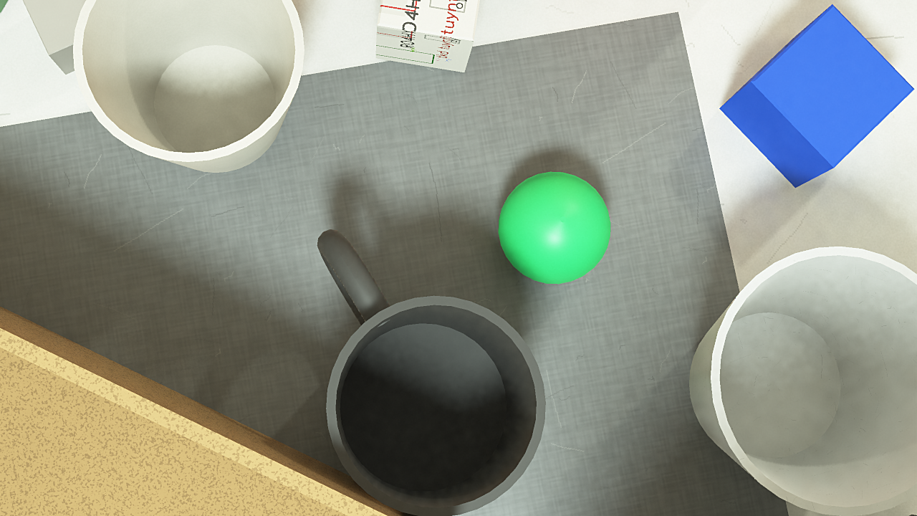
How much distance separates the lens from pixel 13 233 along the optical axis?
0.494m

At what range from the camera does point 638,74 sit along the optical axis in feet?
1.707

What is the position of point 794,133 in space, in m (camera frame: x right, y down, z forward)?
(0.127, -0.047, 0.482)

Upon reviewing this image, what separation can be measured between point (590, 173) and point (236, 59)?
14.8 cm

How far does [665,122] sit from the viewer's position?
51.9 cm

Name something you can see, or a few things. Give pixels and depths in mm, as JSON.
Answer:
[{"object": "ball", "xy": [554, 227], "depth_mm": 467}, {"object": "mug", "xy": [429, 396], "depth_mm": 494}]

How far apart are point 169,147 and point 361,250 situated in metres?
0.084

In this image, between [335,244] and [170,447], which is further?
[170,447]

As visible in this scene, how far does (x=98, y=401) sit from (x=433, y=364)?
0.421 feet

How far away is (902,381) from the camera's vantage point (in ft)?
1.531

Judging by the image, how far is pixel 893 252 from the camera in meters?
0.520

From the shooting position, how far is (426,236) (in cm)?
50.6

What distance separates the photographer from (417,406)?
1.619 ft

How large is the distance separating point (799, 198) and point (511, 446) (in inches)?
6.49

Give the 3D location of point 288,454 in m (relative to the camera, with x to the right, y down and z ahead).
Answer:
(-0.058, 0.067, 0.437)

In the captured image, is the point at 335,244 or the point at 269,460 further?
the point at 335,244

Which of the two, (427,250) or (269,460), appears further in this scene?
(427,250)

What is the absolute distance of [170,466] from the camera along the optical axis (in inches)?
19.09
